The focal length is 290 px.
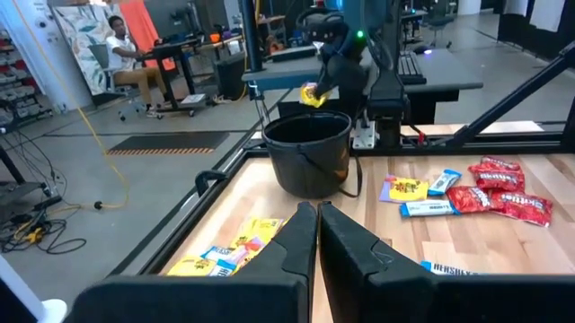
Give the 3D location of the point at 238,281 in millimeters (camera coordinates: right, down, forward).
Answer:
(-6, 14, 35)

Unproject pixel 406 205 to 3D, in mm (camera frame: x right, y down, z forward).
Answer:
(205, 73, 511)

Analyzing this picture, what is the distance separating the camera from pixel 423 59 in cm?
120.0

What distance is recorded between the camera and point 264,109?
1249 millimetres

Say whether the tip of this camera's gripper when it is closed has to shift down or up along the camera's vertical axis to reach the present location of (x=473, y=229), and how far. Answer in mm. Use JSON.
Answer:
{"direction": "down", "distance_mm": 83}

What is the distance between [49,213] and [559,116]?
4.41 m

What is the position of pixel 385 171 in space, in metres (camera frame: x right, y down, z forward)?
(0.207, 0.016, 0.629)

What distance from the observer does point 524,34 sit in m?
4.15

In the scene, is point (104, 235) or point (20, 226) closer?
point (104, 235)

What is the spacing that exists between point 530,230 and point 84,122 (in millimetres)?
5598

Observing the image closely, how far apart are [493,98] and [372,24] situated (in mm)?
3200

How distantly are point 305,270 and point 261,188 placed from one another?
23.19 inches

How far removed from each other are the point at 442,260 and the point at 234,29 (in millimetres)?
5666

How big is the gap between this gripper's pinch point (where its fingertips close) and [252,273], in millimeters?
54

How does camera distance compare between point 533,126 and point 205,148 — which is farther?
point 205,148

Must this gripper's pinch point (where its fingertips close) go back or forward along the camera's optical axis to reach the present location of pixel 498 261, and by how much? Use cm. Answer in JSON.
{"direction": "forward", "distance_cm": 28.3}

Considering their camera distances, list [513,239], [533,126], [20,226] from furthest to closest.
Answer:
[20,226]
[533,126]
[513,239]

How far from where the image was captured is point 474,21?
18.443 feet

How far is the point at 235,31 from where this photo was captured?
5.20m

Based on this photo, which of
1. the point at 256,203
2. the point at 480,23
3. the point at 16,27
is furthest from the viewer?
the point at 480,23

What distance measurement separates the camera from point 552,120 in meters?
2.47

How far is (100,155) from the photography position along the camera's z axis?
10.945 feet

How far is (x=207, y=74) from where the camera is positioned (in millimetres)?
5179

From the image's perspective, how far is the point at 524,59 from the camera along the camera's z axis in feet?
12.94

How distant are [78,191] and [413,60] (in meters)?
2.93

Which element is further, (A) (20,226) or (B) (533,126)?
(A) (20,226)

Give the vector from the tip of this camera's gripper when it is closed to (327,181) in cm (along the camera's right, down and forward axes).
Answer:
(6.0, 1.4, 44.1)
